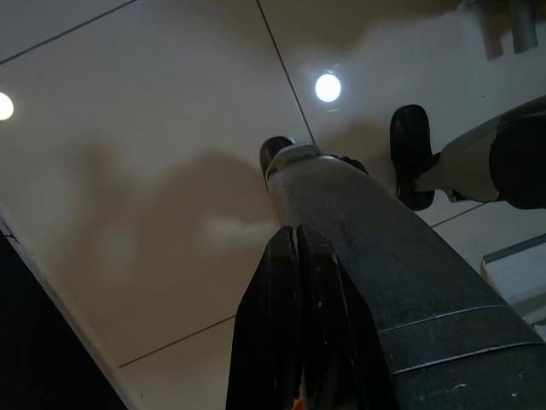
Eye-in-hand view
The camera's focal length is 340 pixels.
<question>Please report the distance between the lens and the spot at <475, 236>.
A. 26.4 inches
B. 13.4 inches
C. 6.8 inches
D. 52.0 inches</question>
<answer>A. 26.4 inches</answer>
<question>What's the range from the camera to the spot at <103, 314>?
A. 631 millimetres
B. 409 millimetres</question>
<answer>A. 631 millimetres</answer>
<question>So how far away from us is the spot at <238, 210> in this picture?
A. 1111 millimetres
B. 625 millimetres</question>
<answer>B. 625 millimetres</answer>
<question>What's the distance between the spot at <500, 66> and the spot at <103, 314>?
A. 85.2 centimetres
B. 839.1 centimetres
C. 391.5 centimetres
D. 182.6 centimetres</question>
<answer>A. 85.2 centimetres</answer>
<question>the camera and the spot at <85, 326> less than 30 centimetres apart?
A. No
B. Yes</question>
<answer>A. No</answer>
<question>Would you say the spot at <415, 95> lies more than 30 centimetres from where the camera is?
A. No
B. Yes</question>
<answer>B. Yes</answer>
